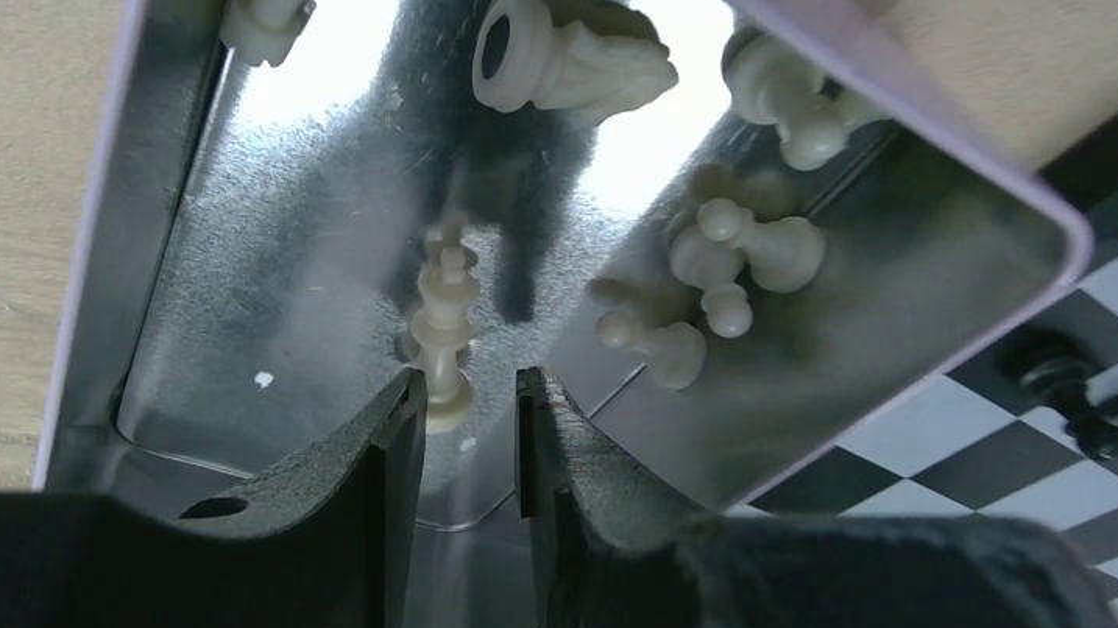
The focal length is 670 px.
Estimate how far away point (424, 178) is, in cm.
13.2
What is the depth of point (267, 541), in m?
0.049
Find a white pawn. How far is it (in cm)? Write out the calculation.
Pixel: (783, 245)
Edge pixels: (704, 234), (820, 262)
Size in pixels = √((820 - 704)² + (262 - 234)²) = 119 px
Physical size ≈ 2.2 cm
Depth = focal length × physical size / size in pixels = 670 × 2.2 / 119 = 12.4 cm
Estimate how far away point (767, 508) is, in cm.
18.8
